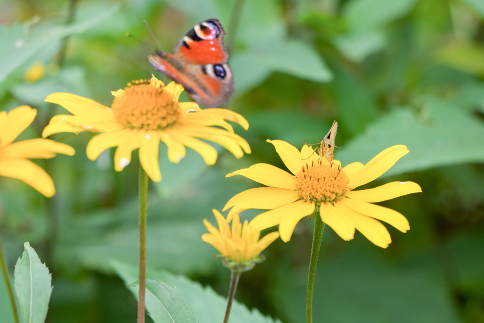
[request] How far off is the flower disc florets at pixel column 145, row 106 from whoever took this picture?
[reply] 21.6 cm
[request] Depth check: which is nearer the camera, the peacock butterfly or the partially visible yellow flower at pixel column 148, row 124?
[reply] the partially visible yellow flower
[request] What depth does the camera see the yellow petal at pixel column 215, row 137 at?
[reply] 20.8 cm
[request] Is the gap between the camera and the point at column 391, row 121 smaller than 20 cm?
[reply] nope
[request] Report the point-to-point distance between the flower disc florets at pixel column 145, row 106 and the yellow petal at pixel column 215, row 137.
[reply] 2.8 cm
